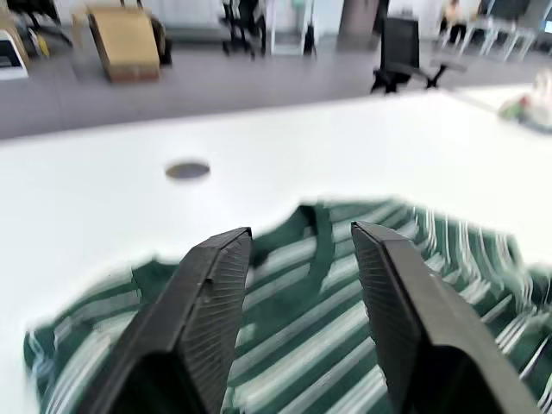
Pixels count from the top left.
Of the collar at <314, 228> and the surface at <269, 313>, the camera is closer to the surface at <269, 313>.
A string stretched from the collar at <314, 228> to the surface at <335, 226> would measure 2.3 cm.
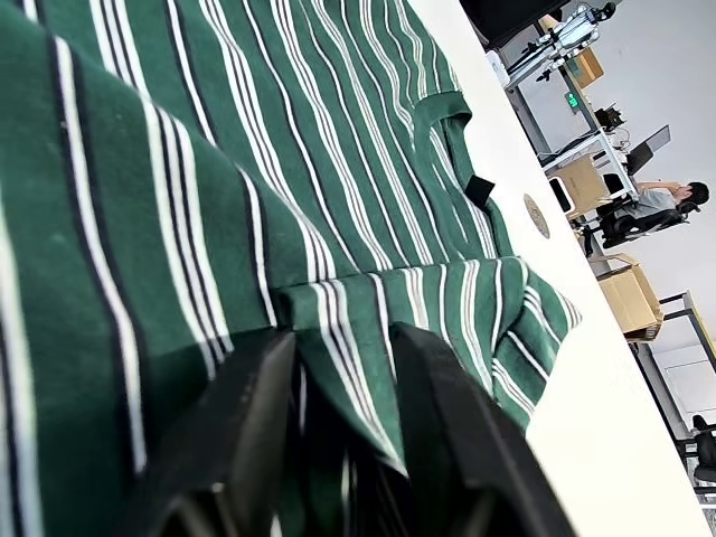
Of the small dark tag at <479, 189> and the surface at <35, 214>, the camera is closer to the surface at <35, 214>.
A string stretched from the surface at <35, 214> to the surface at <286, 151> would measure 9.6 cm.
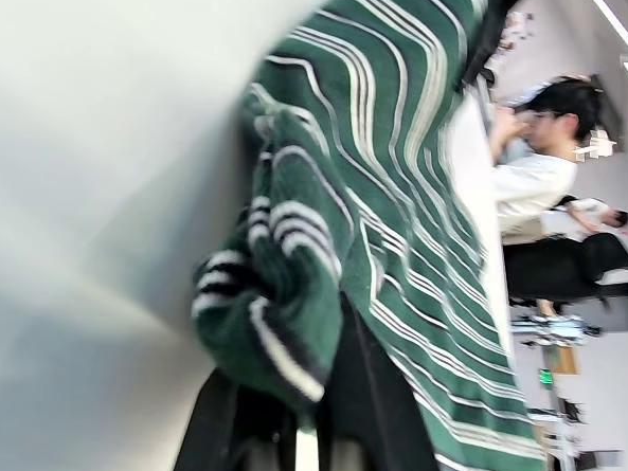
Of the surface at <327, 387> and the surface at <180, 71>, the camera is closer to the surface at <327, 387>.
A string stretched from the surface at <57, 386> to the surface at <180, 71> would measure 10.2 cm.
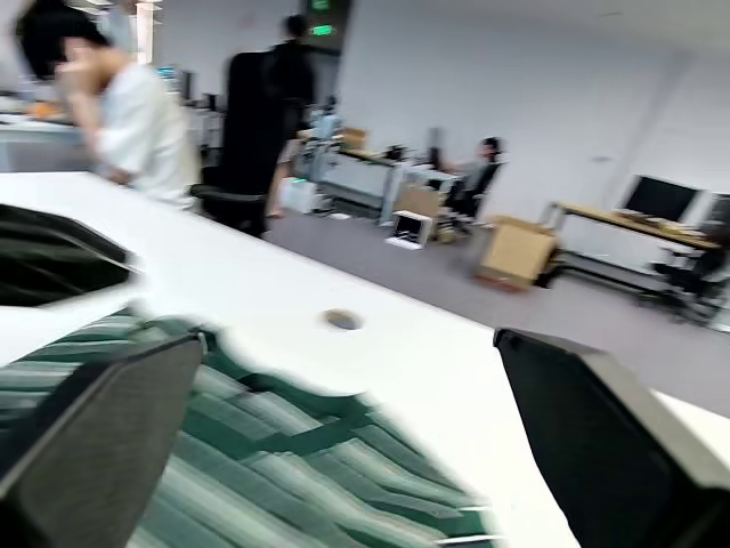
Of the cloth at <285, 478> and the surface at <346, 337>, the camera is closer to the cloth at <285, 478>.
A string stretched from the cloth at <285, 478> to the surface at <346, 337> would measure 18.9 cm.
